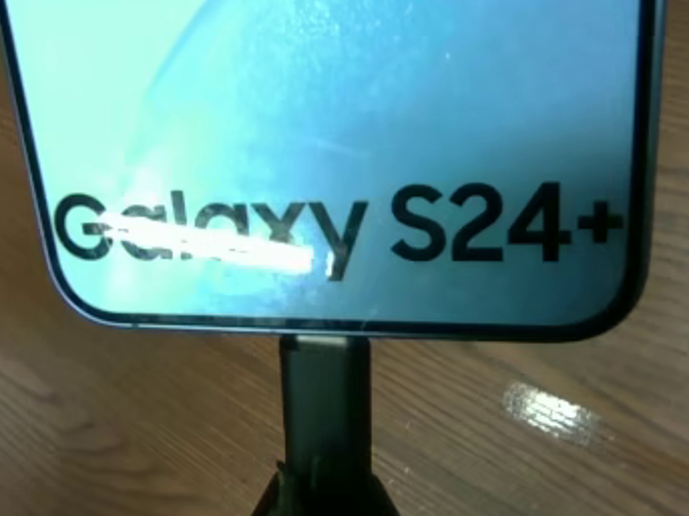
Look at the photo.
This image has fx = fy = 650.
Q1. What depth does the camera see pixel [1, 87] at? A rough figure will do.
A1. 51 cm

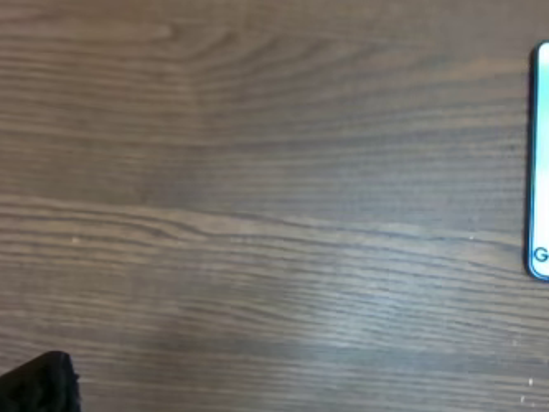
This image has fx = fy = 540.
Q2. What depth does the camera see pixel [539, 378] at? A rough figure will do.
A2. 29 cm

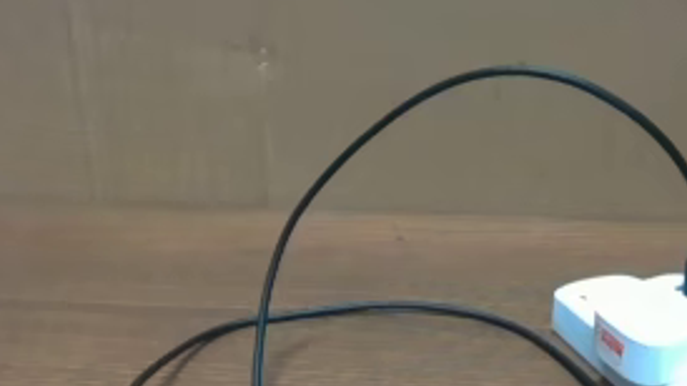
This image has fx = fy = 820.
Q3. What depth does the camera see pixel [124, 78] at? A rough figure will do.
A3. 64 cm

